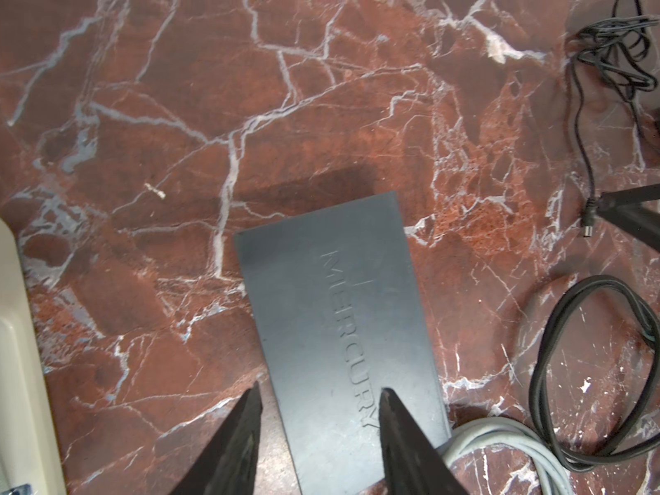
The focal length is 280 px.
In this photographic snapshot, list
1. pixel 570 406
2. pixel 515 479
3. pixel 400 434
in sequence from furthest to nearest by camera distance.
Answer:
pixel 570 406, pixel 515 479, pixel 400 434

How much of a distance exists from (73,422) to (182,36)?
0.211 metres

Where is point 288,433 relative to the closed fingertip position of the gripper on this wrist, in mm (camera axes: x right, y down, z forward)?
(-20, 49, 65)

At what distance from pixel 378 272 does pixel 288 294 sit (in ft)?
0.185

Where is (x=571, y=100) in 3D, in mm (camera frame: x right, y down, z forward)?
(222, -126, 264)

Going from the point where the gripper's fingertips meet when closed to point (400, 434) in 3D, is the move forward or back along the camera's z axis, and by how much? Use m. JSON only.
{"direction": "back", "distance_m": 0.022}

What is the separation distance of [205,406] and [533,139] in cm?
31.9

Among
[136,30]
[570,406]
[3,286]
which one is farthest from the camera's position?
[570,406]

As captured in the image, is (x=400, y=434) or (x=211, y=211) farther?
(x=211, y=211)

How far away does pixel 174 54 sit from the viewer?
0.522 feet

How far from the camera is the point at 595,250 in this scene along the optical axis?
0.273m

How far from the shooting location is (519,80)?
0.243 metres

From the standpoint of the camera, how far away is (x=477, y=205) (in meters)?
0.229

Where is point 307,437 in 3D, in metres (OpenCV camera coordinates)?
(-0.014, 0.104, 0.163)

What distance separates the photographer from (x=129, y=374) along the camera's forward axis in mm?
152

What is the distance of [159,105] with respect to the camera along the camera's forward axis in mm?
157

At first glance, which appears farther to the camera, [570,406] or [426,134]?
[570,406]

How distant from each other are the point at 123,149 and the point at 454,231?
22.8 centimetres

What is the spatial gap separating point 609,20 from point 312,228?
32.5 cm

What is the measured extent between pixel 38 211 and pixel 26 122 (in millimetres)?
43

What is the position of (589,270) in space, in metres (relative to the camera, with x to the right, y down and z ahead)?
(0.243, 0.020, 0.270)

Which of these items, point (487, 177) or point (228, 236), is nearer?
point (228, 236)

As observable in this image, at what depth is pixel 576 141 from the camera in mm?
265

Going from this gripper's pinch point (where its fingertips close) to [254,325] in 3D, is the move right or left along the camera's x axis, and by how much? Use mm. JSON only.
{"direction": "left", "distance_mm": 44}

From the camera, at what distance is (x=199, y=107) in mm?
163

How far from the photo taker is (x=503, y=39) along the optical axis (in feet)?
0.780

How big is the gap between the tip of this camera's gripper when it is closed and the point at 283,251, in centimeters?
8.1
